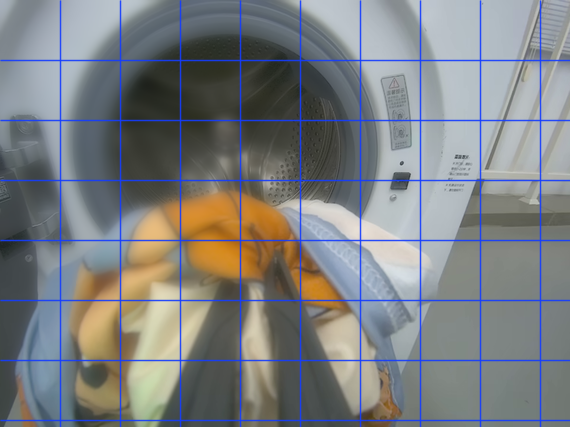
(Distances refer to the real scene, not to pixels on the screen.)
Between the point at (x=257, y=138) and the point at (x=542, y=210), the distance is 144.4 centimeters.
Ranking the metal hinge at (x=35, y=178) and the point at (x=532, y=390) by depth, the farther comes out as the point at (x=532, y=390).
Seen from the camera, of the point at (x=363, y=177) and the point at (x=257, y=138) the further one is the point at (x=257, y=138).
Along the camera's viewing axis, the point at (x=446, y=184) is 35.0 centimeters out.
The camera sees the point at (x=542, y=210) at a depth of 135.7 centimeters.
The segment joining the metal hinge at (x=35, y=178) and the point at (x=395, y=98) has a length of 36.3 centimeters.
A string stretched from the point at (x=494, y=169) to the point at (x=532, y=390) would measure 107.8 centimeters.
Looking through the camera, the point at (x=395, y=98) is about 30.9 centimeters away.
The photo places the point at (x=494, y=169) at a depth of 140.6 centimeters.
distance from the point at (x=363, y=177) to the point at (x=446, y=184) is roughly 9.8 centimeters
